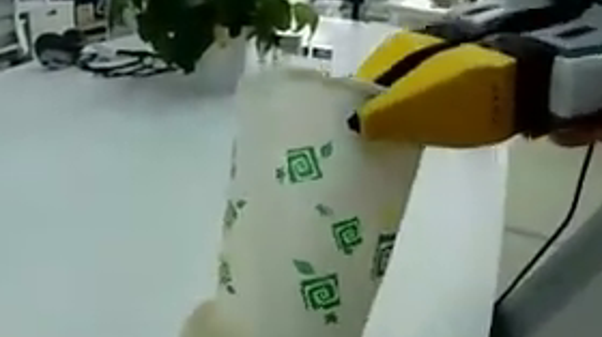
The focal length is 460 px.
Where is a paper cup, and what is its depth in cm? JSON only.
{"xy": [319, 192], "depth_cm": 13.1}
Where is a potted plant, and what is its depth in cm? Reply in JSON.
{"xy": [198, 3], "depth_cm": 73.0}
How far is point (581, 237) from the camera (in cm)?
31.5
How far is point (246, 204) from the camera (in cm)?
13.9
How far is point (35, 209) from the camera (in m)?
0.46
